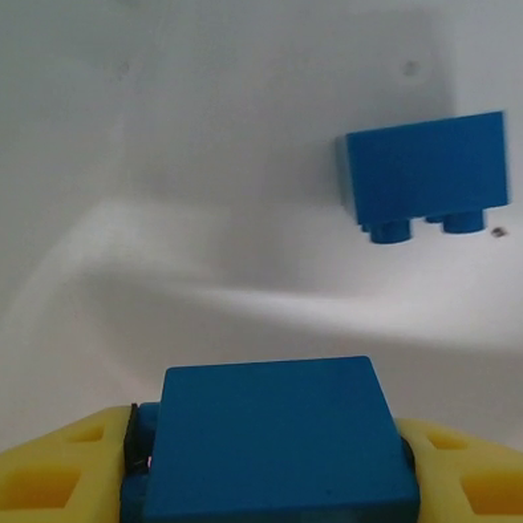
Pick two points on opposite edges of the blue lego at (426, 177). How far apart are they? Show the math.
Real size ≈ 2.0 cm
Endpoints: (419, 124), (433, 221)
Size in the image = √((433 - 419)² + (221 - 124)²) = 98 px
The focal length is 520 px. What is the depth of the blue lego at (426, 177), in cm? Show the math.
Distance from the camera = focal length · real size / size in the image = 520 · 2.0 / 98 = 10.6 cm
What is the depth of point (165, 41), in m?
0.13
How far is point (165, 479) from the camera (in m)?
0.07
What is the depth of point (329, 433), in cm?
8.0
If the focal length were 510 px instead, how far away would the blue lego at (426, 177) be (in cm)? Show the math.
Distance from the camera = focal length · real size / size in the image = 510 · 2.0 / 98 = 10.4 cm
